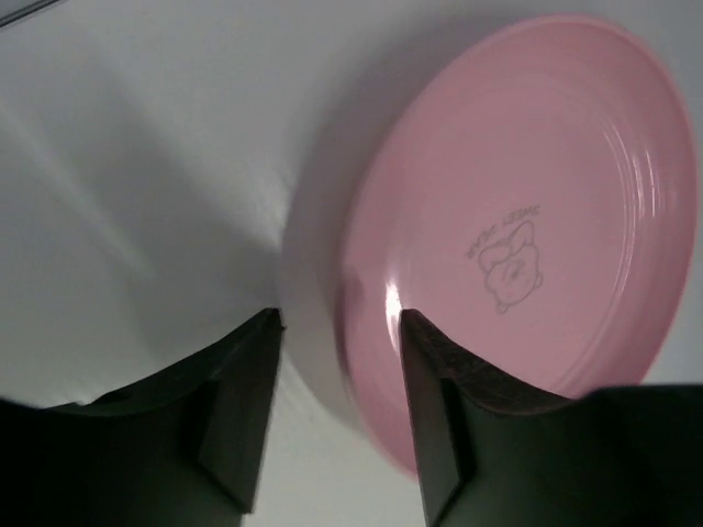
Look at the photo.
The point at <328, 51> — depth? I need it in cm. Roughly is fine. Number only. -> 15
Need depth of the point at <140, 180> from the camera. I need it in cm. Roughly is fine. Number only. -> 13
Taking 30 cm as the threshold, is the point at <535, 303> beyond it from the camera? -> no
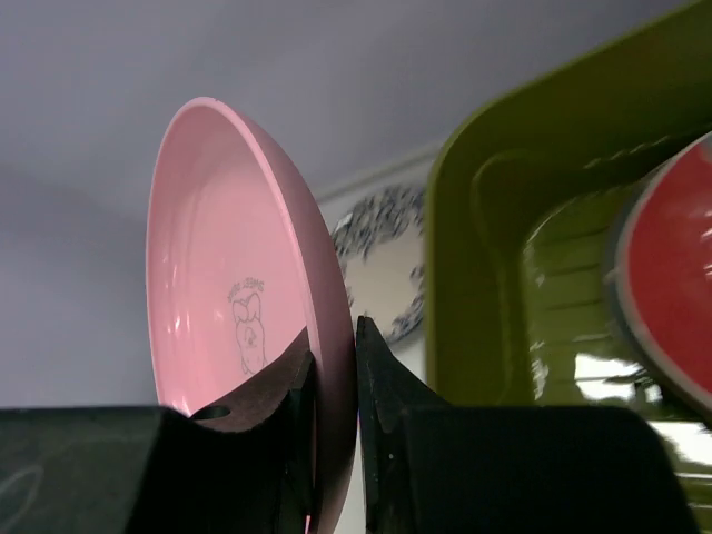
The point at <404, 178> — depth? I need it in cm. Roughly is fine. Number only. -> 62
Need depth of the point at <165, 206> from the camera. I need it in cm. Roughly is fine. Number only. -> 25
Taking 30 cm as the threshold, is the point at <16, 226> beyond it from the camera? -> yes
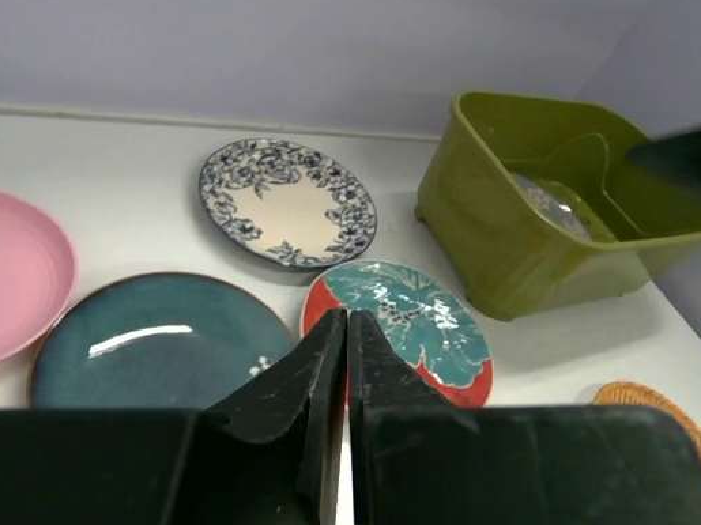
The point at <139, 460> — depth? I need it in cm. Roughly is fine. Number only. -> 3
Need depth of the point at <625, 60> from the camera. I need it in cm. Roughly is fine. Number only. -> 89
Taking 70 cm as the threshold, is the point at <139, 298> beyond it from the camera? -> no
